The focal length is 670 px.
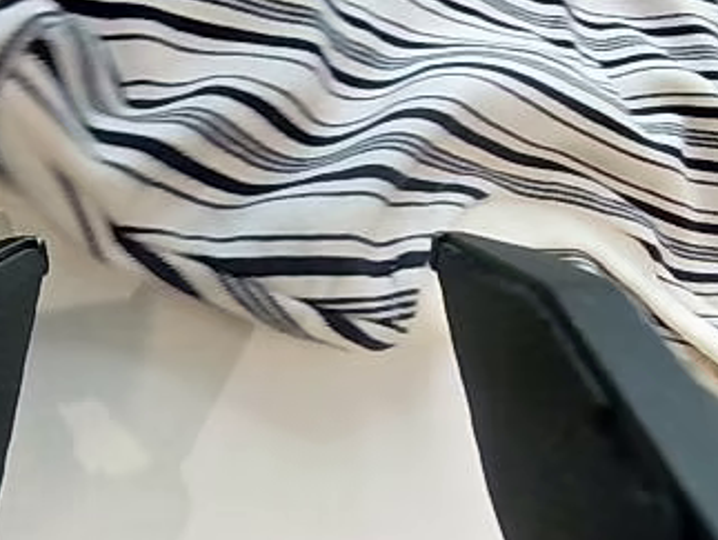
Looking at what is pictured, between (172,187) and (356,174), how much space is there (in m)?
0.042

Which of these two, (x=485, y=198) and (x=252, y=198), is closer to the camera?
(x=252, y=198)

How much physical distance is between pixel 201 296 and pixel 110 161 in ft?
0.101

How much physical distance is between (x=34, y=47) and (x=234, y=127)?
1.59 inches

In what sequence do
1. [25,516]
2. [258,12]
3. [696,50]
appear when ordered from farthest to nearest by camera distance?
[696,50] > [258,12] > [25,516]

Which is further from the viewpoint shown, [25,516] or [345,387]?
[345,387]

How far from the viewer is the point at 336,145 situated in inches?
5.75

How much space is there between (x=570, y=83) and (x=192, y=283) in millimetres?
141

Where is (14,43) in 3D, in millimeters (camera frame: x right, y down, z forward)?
(-55, -36, 99)

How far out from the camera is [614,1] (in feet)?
0.835

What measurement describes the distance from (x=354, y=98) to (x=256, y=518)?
0.093 metres

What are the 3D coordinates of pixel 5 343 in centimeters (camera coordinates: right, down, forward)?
(-4.7, 1.0, 8.6)

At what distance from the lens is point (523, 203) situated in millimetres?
187

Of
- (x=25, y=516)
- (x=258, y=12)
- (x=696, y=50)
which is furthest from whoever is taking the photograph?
(x=696, y=50)

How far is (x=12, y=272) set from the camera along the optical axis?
3.42 inches

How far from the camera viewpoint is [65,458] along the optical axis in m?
0.115

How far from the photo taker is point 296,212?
0.132 meters

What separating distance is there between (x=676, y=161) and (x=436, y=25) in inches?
4.10

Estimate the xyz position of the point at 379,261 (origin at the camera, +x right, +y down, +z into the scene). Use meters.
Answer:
(0.004, -0.002, 0.143)

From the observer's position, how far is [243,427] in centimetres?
13.9

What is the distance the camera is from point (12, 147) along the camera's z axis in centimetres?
10.1

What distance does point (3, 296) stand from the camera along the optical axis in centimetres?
8.4
